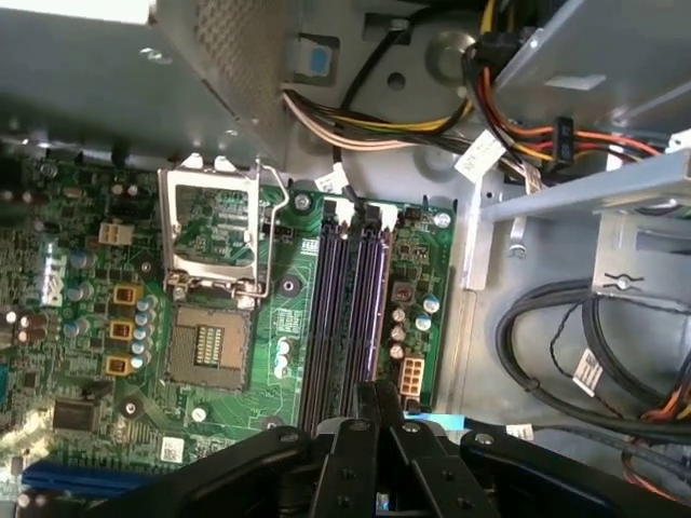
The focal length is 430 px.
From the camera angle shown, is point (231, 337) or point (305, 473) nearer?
point (305, 473)

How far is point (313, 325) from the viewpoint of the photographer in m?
0.214

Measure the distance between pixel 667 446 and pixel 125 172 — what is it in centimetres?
32.3

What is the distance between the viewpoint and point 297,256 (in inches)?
8.61

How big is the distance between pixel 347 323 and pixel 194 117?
12.2 cm

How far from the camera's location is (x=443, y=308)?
0.724ft

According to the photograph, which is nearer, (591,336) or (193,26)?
(193,26)

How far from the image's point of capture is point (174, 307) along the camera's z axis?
0.713 feet

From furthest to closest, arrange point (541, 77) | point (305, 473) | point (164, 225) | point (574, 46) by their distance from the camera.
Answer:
point (164, 225)
point (541, 77)
point (574, 46)
point (305, 473)

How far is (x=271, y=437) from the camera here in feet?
0.349

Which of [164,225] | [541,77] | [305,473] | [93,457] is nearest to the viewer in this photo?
[305,473]

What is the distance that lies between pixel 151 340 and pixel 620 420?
23.8 cm

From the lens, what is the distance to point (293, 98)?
20.2 centimetres

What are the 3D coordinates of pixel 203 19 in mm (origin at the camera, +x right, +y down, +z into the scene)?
(-33, -56, 97)

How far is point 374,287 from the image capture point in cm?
21.3

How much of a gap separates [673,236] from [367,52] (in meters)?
0.168

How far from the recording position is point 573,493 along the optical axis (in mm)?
87

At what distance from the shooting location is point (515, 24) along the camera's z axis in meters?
0.166

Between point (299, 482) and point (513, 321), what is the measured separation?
0.536ft

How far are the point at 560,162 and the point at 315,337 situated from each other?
0.141 m

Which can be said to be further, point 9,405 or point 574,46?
point 9,405

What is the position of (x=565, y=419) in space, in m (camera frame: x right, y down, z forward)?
(0.118, 0.084, 0.229)

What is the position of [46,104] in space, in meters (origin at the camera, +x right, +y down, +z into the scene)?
(-0.101, -0.054, 0.142)
